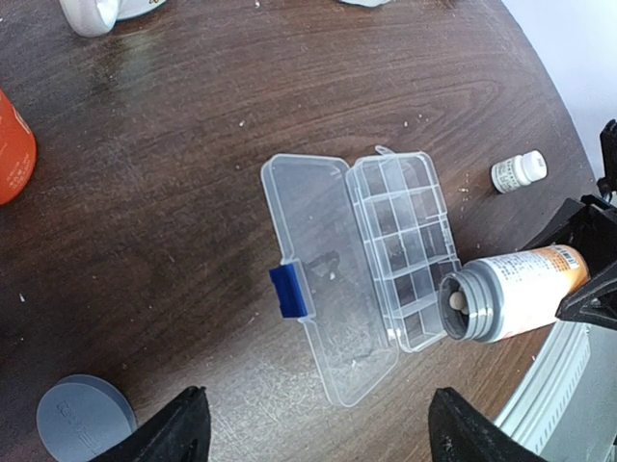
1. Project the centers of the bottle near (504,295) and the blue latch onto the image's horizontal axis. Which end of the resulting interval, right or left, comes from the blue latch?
Left
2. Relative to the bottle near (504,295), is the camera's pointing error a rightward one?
No
